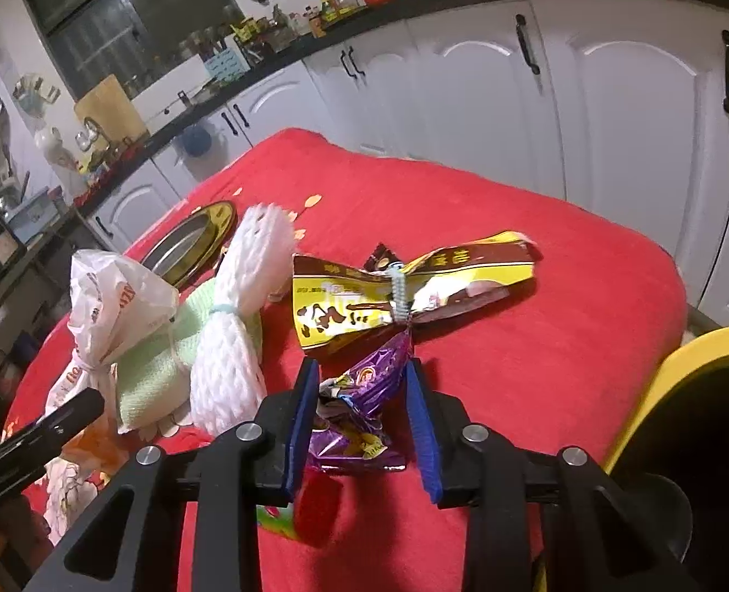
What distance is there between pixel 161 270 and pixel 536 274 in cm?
41.7

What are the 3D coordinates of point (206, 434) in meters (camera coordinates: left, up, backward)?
(0.078, -0.069, -0.145)

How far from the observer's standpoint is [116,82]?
48.46 inches

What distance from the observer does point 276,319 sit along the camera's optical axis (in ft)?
0.716

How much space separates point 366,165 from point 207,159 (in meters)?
1.304

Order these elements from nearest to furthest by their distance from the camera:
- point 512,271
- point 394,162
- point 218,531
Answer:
point 218,531 < point 512,271 < point 394,162

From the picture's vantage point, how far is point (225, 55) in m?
1.475

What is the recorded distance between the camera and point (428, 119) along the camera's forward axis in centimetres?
91.7

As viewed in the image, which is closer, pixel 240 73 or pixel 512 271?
pixel 512 271

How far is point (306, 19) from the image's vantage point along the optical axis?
1504 mm

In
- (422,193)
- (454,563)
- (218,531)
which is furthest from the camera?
(422,193)

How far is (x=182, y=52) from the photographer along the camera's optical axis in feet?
4.532

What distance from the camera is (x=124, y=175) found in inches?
45.02

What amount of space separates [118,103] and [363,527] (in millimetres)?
2168

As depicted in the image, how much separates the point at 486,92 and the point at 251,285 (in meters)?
0.745

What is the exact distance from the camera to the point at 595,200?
58.6 cm

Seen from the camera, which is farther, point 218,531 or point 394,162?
point 394,162

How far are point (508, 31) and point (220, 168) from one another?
1288 mm

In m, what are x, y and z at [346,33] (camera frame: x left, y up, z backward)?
(0.057, 0.878, -0.879)

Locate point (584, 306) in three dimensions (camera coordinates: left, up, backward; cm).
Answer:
(-10.5, -0.6, -13.7)

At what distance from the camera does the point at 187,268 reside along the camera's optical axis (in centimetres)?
32.3

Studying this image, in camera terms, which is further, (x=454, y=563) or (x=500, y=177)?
(x=500, y=177)

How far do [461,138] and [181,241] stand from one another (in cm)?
78.1
